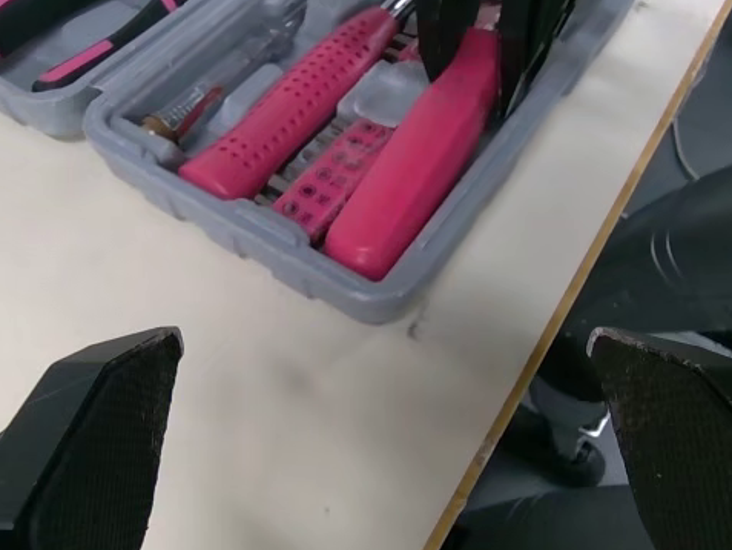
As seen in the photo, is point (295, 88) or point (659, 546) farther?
point (295, 88)

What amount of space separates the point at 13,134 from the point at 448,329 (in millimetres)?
160

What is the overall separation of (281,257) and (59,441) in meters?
0.106

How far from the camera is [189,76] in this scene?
0.210 m

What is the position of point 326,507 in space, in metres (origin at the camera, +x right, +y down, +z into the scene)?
(-0.010, 0.056, 0.144)

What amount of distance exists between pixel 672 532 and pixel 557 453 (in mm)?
744

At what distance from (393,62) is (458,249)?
0.081 m

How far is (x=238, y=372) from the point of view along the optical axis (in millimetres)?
161

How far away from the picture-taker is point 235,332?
168mm

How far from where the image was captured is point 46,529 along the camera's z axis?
5.6 cm

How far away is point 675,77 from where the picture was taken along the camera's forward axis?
0.784 ft

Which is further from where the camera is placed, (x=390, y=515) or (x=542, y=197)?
(x=542, y=197)

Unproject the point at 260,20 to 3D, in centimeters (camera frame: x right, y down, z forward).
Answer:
(-4.0, -9.5, 22.9)

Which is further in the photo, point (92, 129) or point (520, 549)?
point (520, 549)

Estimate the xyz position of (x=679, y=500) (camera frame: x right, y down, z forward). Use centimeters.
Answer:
(4.0, 2.9, 7.8)

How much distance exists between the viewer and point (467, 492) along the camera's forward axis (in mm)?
152

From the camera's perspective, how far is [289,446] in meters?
0.151

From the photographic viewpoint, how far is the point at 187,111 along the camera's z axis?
0.202m

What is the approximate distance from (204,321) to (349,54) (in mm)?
107

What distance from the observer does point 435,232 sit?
17.0cm

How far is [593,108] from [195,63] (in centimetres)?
14.2

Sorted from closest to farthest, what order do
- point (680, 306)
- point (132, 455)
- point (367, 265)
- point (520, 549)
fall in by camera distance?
point (132, 455), point (367, 265), point (520, 549), point (680, 306)

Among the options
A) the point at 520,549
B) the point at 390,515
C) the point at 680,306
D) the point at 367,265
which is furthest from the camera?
the point at 680,306
